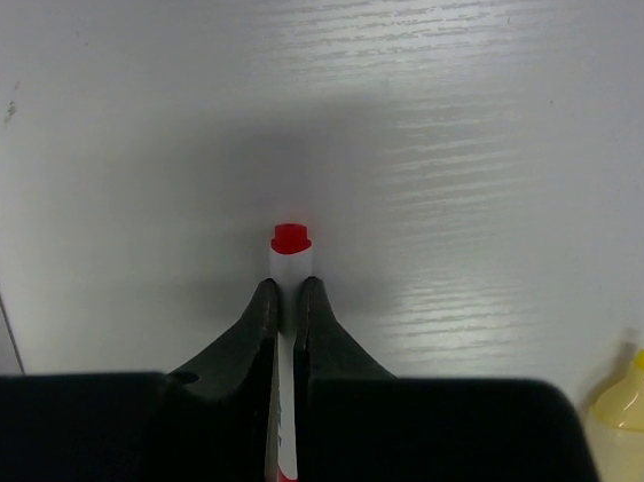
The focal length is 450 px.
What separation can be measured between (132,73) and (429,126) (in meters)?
0.09

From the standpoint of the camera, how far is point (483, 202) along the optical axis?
0.14m

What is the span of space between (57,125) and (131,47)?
3.5cm

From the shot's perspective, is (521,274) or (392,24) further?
(521,274)

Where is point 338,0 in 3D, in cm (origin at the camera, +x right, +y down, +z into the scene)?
(0.5, -6.7, 12.4)

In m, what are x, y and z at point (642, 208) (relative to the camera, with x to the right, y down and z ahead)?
(0.097, -0.010, 0.137)

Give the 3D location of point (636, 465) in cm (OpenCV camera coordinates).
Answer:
(10.8, 7.7, 15.8)

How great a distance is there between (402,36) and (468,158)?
40mm

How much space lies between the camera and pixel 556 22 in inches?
4.84

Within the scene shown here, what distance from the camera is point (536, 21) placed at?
0.12 m

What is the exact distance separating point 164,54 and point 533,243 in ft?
0.41

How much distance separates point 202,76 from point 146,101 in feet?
0.06

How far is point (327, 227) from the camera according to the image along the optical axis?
0.473 ft

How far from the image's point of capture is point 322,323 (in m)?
0.10

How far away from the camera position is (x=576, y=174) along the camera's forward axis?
13.5cm

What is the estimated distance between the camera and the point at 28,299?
158 millimetres

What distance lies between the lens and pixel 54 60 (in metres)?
0.13

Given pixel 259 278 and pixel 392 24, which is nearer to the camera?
pixel 392 24

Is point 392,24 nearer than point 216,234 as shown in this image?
Yes

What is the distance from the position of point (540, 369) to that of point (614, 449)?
3.8cm

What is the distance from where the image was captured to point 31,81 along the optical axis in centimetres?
13.5
